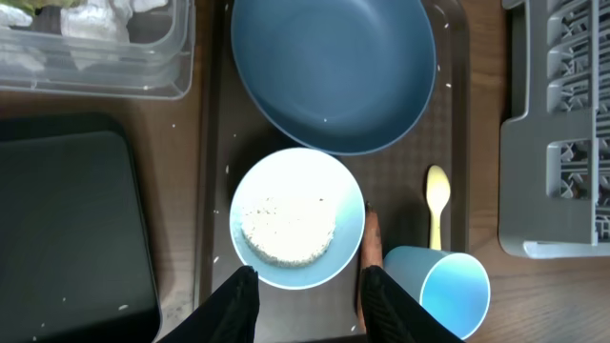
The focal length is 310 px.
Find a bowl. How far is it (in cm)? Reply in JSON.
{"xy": [297, 172], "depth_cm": 29.8}
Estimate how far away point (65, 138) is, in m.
0.251
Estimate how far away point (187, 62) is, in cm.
28.0
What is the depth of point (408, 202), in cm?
35.0
